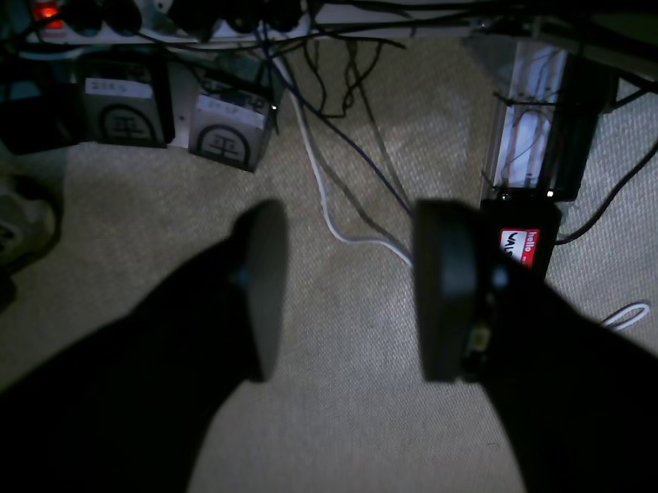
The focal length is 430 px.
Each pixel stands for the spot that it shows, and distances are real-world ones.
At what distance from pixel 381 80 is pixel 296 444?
0.77 m

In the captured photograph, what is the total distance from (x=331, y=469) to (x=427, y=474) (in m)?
0.22

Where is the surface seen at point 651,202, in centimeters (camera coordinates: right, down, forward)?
(48.6, -6.7, 61.4)

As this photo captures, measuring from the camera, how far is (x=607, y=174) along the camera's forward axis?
598 mm

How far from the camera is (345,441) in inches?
36.44

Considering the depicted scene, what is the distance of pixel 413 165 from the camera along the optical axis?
23.35 inches

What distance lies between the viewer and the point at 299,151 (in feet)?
1.95

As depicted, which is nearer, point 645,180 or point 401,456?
point 645,180

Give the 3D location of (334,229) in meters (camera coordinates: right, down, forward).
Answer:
(0.010, -0.025, 0.655)

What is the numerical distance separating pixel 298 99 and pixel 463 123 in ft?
0.71

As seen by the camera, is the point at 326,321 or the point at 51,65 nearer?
the point at 51,65

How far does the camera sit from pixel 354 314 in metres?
0.74

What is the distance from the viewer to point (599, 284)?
0.70m

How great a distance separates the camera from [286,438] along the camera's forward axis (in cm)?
93.4

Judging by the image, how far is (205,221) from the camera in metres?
0.66

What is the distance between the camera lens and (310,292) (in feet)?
2.37

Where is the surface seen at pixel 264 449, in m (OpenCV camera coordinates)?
(-0.143, 0.451, 0.965)

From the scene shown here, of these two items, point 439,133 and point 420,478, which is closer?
point 439,133

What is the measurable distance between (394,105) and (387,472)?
0.82 m

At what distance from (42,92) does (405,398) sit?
0.75 metres

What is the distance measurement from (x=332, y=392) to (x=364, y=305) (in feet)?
0.75
